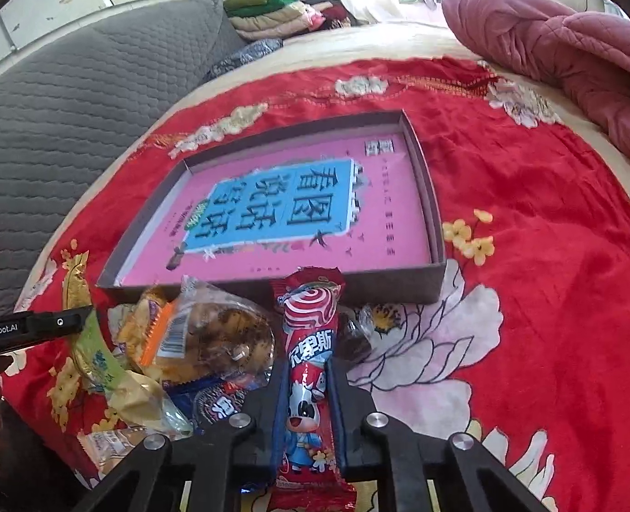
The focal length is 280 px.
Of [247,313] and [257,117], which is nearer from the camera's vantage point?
[247,313]

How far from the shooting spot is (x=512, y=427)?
87 millimetres

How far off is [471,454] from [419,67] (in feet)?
1.788

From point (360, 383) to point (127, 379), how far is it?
0.127 m

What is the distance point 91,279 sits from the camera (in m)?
0.282

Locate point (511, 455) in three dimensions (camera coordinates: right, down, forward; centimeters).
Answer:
(9.1, 8.5, 7.8)

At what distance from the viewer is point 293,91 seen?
472 mm

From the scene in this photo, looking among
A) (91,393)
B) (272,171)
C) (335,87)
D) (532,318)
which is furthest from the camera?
(335,87)

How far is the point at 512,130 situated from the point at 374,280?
0.299 metres

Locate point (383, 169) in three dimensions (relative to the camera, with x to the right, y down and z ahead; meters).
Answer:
(0.064, -0.083, 0.253)

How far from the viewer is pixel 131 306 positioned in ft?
0.689

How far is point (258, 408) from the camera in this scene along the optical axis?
0.261ft

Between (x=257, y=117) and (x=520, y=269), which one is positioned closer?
(x=520, y=269)

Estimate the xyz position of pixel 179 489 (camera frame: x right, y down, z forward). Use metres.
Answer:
(-0.038, 0.063, 0.051)

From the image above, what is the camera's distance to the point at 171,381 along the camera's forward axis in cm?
14.1

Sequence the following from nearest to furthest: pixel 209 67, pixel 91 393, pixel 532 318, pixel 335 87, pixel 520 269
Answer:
1. pixel 532 318
2. pixel 520 269
3. pixel 91 393
4. pixel 335 87
5. pixel 209 67

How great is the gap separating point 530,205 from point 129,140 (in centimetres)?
102.0

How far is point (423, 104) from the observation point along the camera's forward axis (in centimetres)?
32.4

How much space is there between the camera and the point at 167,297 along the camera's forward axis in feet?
0.622

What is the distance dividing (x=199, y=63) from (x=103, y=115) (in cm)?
61.6

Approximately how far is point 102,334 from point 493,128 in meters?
0.485

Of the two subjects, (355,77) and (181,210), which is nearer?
(181,210)

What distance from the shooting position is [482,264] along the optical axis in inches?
6.36
